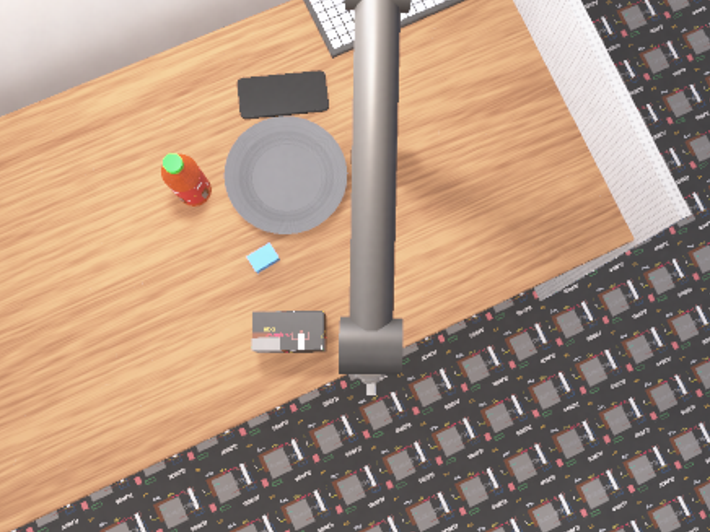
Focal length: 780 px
What's the distance from my viewpoint to the plate at pixel (285, 174) (feet)? ~4.7ft
What's the distance from my viewpoint to the phone at pixel (282, 95) (feet)? ~4.7ft
What's the distance from my viewpoint to point (368, 427) (feet)? ~7.0ft
What's the distance from my viewpoint to the box at pixel (289, 331) (feet)? ~4.3ft
What's the distance from my viewpoint to the bottle at pixel (186, 179) (feet)? ~4.2ft
What's the distance from my viewpoint to point (277, 435) (feet)? ~7.0ft
Find the distance between point (308, 109) and the camera. Measure in feet. ~4.7ft
